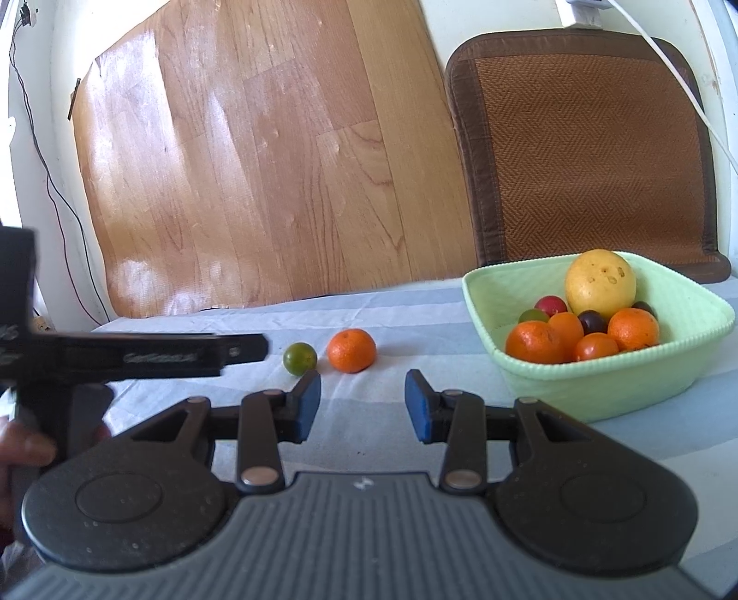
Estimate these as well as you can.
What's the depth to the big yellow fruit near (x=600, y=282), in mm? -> ~212 mm.
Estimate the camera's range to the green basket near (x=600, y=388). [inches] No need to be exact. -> ~5 in.
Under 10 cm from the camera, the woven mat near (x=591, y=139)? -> No.
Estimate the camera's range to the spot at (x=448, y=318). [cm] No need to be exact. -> ~33 cm.
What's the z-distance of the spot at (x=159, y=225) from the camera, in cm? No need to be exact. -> ~55 cm.
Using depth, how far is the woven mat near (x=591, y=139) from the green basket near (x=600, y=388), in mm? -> ~328 mm.
